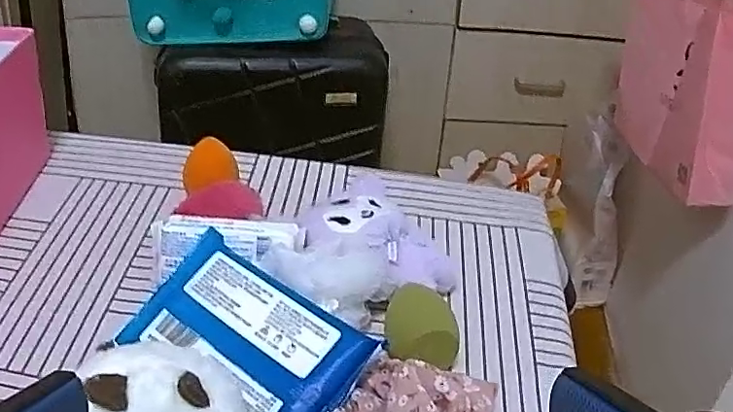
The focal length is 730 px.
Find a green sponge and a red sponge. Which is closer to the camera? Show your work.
Green sponge: pixel (418, 326), depth ≈ 38.4 cm
Red sponge: pixel (221, 202), depth ≈ 46.2 cm
Depths: 38.4 < 46.2
Closer: green sponge
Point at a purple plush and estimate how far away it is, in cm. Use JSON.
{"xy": [355, 241], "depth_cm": 41.8}
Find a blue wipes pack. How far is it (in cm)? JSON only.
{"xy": [258, 328], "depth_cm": 37.0}
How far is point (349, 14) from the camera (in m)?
1.24
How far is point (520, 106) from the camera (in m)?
1.34
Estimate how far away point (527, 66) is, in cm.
129.1
